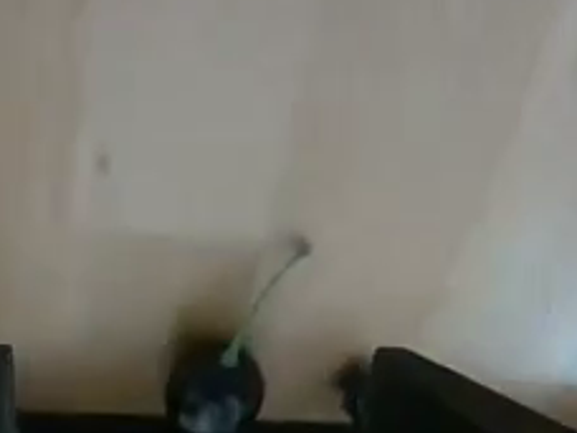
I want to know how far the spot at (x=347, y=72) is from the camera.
17.6 centimetres, roughly.

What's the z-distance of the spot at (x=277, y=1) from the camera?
16.4 centimetres from the camera.

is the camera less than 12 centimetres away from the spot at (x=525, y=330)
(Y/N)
N

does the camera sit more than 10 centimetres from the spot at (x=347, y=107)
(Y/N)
Y

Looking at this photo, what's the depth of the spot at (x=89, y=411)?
21.1 centimetres, roughly.

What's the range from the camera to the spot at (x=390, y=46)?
I'd say 17.6 centimetres.

